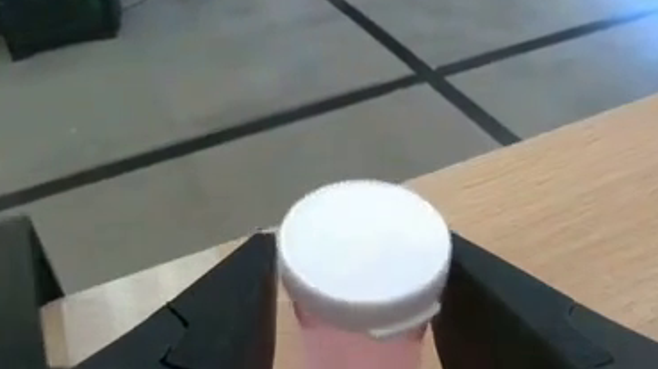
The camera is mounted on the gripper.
Input: As the gripper's camera sees it, which way, up or down, to aim at the pink medicine bottle?
Output: Up
Input: Tell me how far into the scene the pink medicine bottle sits, measured from the camera. Answer in mm.
Output: Approximately 89 mm
